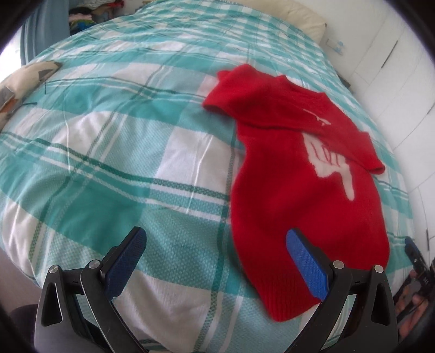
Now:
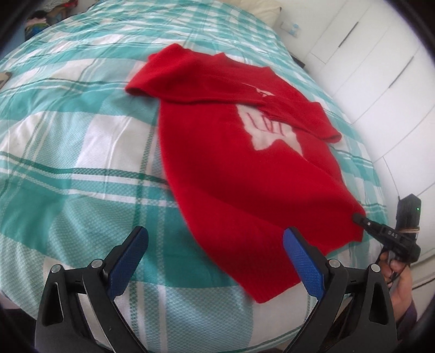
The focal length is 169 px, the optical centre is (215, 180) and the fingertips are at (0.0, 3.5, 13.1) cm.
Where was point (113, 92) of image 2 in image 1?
[188, 105]
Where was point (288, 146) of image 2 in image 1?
[342, 178]
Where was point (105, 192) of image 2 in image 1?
[189, 208]
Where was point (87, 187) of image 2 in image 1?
[169, 199]
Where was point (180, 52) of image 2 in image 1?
[252, 74]
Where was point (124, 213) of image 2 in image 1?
[209, 229]
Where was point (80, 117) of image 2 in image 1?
[158, 126]
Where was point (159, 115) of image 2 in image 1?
[237, 137]
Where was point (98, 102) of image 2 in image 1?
[175, 114]
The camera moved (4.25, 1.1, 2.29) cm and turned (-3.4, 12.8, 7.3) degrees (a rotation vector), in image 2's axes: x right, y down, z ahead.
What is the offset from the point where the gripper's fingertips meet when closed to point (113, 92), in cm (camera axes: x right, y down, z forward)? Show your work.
Match in image 1: (188, 105)
Lens distortion: too large to triangulate
Depth: about 18.3 cm
Right of the camera: about -14.5 cm
Down from the camera: about -12.5 cm
From the fingertips = (right, down, depth) - fingertips = (-14.5, -12.5, 18.3) - (0.0, 3.5, 13.1) = (-14.5, -16.0, 5.2) cm
Between the fingers? no
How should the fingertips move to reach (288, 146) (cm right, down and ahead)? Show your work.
Match in image 1: (342, 178)
Lens distortion: too large to triangulate
Depth: about 22.6 cm
Right of the camera: about 10.6 cm
Down from the camera: about -4.9 cm
From the fingertips = (right, down, depth) - fingertips = (10.6, -4.9, 22.6) - (0.0, 3.5, 13.1) = (10.6, -8.4, 9.5) cm
Between the fingers? no
